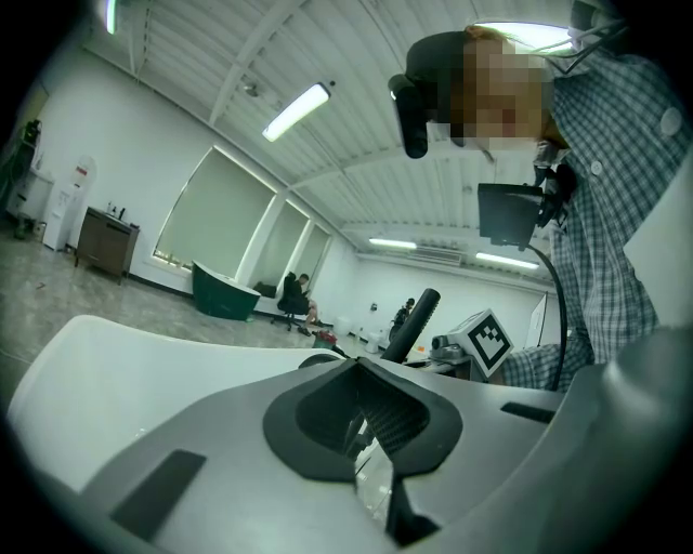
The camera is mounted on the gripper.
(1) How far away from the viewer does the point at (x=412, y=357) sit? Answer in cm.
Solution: 332.5
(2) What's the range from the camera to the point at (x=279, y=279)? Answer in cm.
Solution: 378.1
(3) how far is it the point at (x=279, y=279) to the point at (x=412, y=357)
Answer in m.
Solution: 3.591
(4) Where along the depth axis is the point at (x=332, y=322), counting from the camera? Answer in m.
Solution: 5.297
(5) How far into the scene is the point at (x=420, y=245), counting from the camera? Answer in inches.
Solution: 156.8
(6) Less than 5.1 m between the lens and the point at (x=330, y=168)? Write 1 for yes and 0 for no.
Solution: 1
